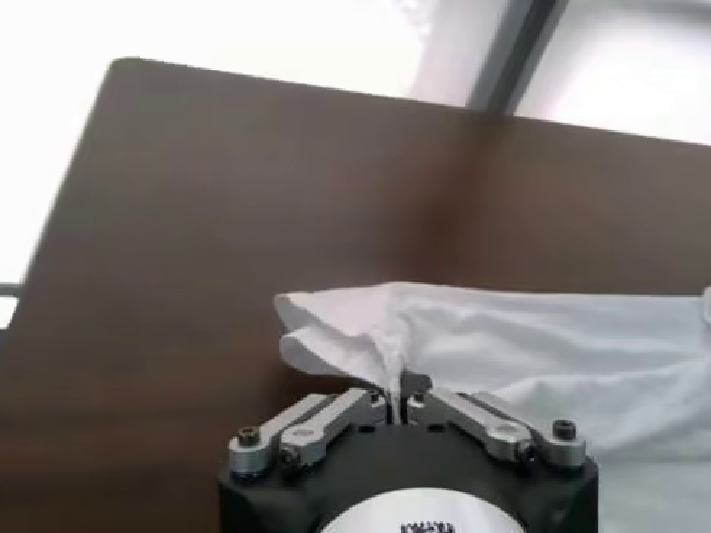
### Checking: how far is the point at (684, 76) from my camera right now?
~79.7 centimeters

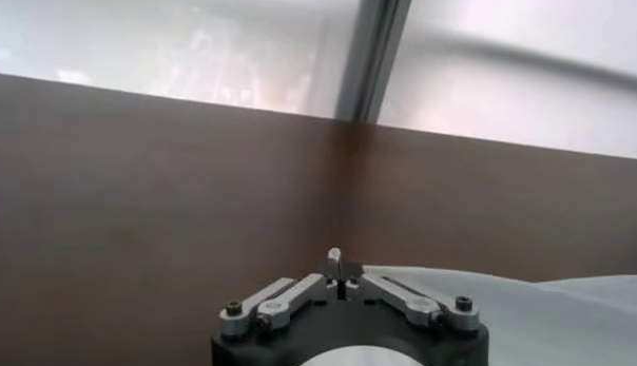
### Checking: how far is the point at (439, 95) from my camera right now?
~74.7 centimeters

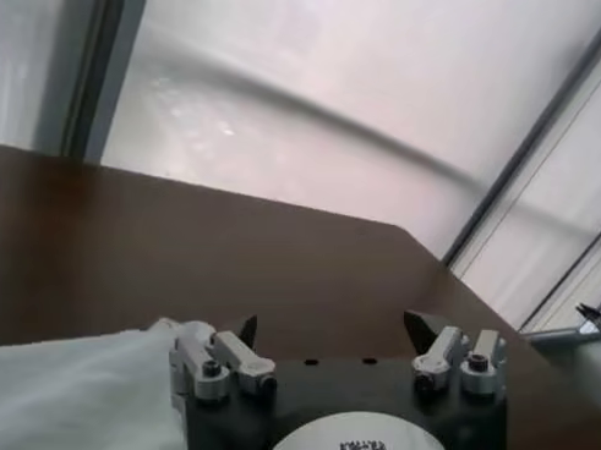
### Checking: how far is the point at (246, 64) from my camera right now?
~73.3 centimeters

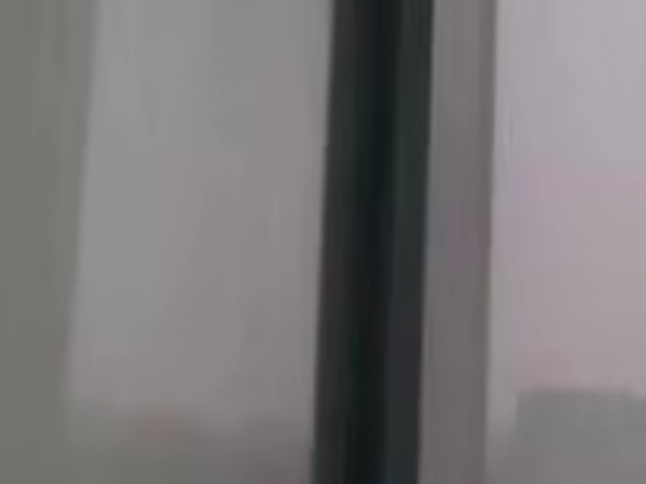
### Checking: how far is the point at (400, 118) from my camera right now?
~108.8 centimeters

